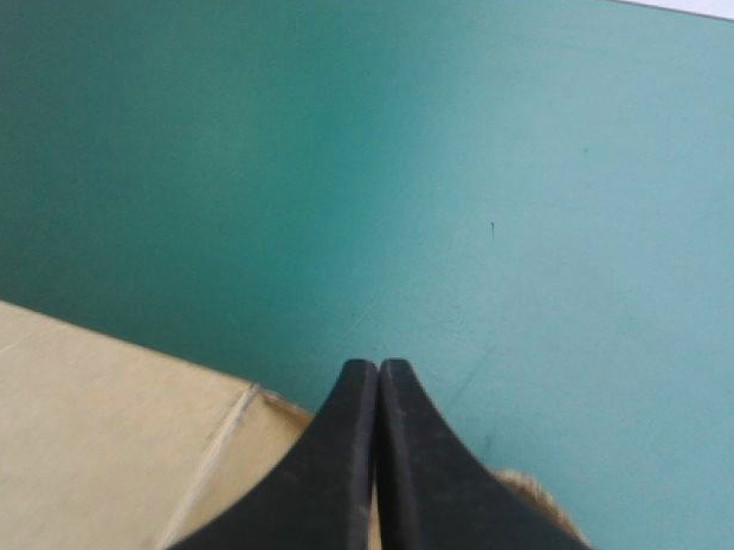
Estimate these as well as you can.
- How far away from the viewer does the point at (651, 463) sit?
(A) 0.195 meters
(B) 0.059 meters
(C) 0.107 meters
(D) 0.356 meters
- (D)
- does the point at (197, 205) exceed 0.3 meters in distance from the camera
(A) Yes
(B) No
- (A)
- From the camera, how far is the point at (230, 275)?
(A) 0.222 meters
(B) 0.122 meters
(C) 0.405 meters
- (C)
